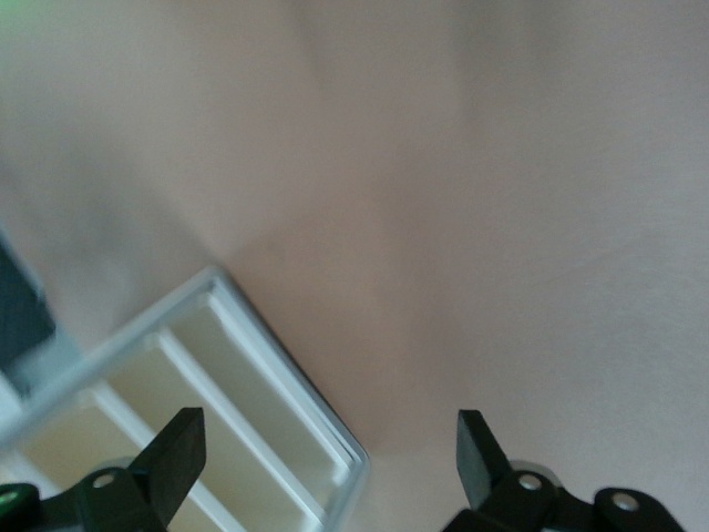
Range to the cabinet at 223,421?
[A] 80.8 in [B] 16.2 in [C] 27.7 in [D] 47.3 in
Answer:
[B]
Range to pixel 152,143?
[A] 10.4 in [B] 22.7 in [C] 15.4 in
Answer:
[C]
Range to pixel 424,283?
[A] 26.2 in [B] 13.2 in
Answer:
[B]
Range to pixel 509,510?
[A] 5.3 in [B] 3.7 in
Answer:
[B]
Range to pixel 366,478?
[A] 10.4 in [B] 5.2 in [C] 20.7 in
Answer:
[C]
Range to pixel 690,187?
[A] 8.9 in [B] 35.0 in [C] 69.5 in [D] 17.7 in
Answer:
[A]
